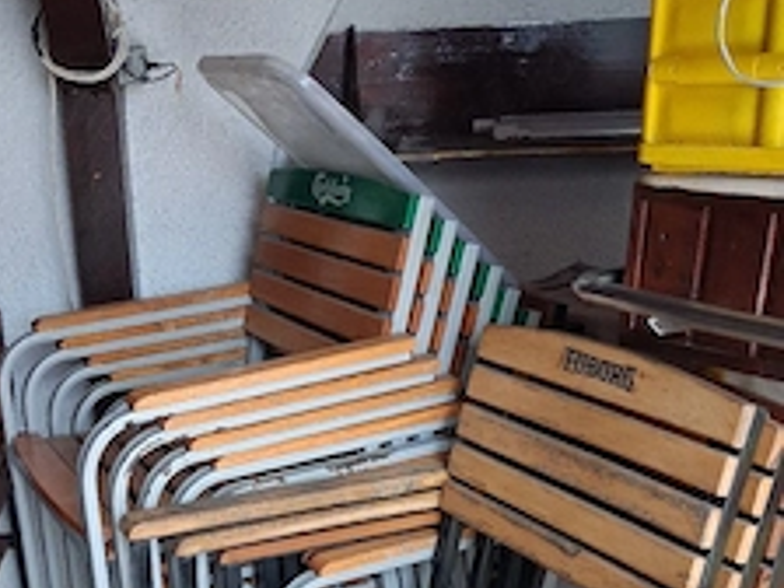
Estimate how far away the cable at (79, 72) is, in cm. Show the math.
Endpoints: (34, 46), (129, 46)
Real span: about 18.4 cm
Apparent span = 129 - 34 = 95 px
Focal length: about 1090 px
Distance from the camera = focal length * real span / apparent span = 1090 * 18.4 / 95 = 211.1 cm
